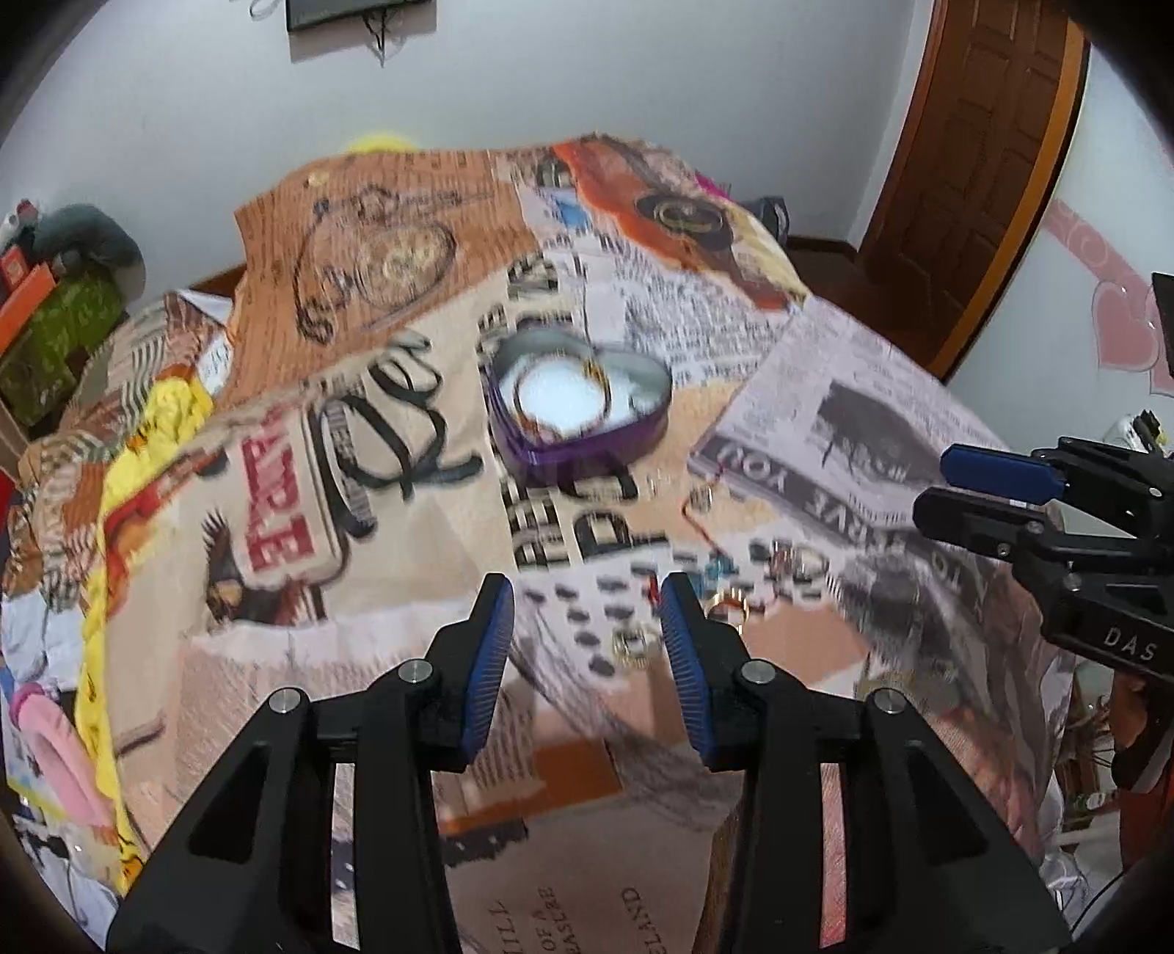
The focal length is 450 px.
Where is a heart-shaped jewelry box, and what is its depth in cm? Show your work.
Location: (577, 409)
Edges: (489, 415), (671, 384)
Size in pixels = √((671 - 489)² + (415 - 384)²) = 185 px
True size ≈ 9.9 cm
Distance = focal length × true size / size in pixels = 450 × 9.9 / 185 = 24.1 cm
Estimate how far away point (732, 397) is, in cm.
28.0
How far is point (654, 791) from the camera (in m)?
0.125
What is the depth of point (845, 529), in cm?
21.0
